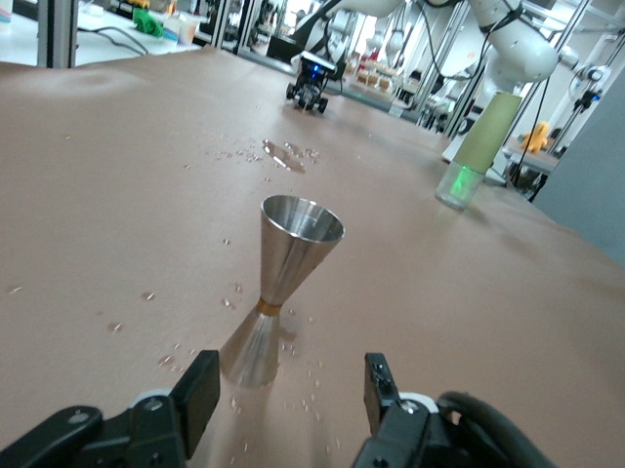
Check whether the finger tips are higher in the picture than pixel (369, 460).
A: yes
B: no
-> A: yes
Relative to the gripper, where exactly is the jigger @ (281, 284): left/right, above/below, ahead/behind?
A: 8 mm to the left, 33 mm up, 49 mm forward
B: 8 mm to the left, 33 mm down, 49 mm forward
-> A: 8 mm to the left, 33 mm up, 49 mm forward
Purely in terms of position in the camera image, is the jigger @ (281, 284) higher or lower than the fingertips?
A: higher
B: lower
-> A: higher
